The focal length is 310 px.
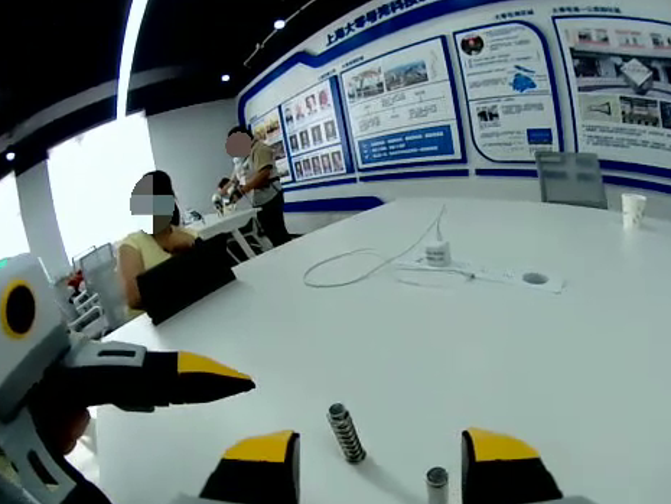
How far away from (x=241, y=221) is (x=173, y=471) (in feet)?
7.137

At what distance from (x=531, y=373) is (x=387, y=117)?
2.665 m

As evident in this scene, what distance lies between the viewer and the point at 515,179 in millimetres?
1852

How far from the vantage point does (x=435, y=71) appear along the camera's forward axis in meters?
1.991

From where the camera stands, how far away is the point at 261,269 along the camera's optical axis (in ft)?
2.366

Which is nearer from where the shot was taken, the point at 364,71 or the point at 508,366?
the point at 508,366

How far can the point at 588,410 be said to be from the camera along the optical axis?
0.506 ft

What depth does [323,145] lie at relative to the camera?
3276mm

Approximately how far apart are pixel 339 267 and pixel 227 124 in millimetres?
4763

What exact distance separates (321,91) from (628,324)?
132.62 inches

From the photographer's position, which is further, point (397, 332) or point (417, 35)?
point (417, 35)

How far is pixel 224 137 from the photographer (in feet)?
14.647

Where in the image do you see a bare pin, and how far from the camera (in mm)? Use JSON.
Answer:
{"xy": [437, 491], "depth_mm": 110}

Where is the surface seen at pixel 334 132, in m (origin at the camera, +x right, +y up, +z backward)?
(-0.048, 1.285, -3.083)

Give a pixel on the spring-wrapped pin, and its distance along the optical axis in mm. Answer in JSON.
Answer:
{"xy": [344, 432], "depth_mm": 178}

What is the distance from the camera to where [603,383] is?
17.0cm

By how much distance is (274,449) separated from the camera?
82 mm

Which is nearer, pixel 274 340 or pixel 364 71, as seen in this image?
pixel 274 340

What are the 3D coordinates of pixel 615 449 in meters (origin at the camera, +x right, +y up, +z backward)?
(0.197, -0.137, -0.109)
